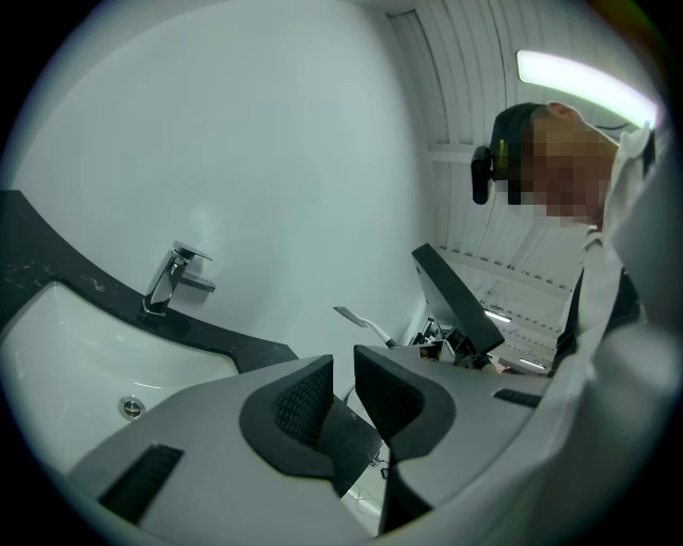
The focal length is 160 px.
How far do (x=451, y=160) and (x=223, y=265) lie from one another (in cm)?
186.2

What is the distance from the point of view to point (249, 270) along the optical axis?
44.6 centimetres

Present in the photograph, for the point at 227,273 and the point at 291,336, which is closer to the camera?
the point at 227,273

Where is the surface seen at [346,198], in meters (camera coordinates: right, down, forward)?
(0.016, -0.314, 0.658)

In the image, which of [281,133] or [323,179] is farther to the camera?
[323,179]

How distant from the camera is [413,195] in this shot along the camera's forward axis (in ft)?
3.93

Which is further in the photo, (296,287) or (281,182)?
(296,287)

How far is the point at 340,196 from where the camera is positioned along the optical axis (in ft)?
2.08

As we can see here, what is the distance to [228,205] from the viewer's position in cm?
35.0

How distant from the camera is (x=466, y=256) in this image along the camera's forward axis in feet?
7.55

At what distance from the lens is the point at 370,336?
137.8 cm

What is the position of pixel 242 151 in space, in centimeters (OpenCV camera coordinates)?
(-25.8, -31.1, 32.1)

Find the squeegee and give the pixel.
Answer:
[362, 321]

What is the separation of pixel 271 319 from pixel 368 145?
0.88 meters

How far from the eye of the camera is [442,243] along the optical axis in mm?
2407

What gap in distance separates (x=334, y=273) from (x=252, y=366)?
50.3 cm

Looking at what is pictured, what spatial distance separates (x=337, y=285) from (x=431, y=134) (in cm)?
170.6

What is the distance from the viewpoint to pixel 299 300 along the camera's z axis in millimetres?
632
